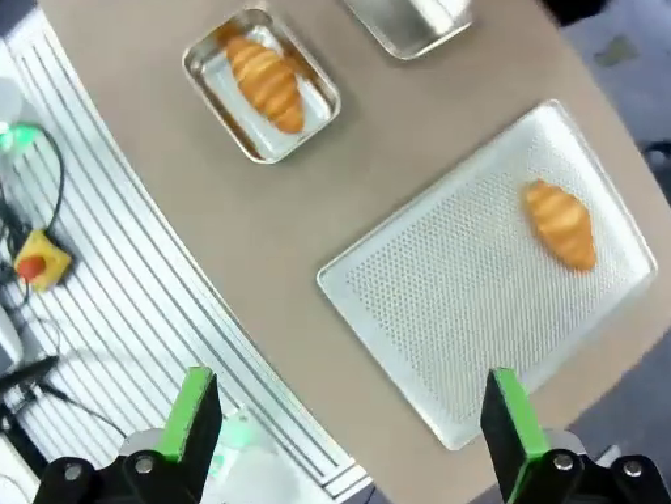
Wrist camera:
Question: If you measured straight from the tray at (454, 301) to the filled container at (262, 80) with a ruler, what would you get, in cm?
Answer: I'd say 36 cm.

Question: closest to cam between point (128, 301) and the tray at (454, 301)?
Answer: The tray at (454, 301) sits closer.

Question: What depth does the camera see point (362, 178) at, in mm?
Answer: That's 587 mm.

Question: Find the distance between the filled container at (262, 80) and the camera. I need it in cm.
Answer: Roughly 53 cm.

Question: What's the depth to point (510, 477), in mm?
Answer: Its depth is about 100 mm.

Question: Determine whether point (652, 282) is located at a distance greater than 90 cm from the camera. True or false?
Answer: false

